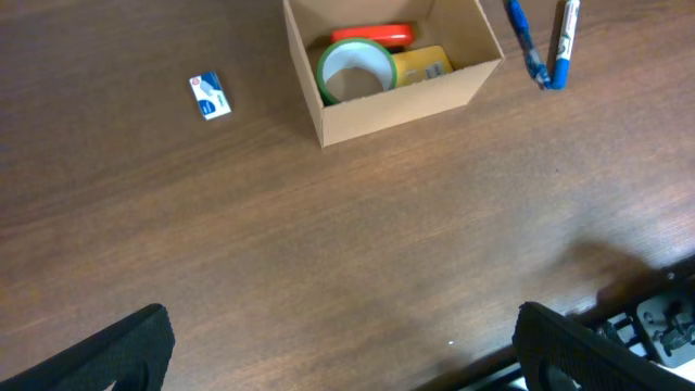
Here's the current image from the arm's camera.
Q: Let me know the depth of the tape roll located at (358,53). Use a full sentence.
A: Looking through the camera, the tape roll located at (358,53) is about 41.2cm away.
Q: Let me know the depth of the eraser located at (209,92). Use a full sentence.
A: Looking through the camera, the eraser located at (209,92) is about 41.2cm away.
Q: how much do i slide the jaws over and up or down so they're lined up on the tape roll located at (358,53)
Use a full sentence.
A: For the TCP to aim directly at the tape roll located at (358,53), the required in-plane correction is 1.2cm to the right and 4.1cm up.
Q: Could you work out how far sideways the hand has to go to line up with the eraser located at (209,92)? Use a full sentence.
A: I need to move sideways to line up with the eraser located at (209,92), and the move is 16.3cm to the left.
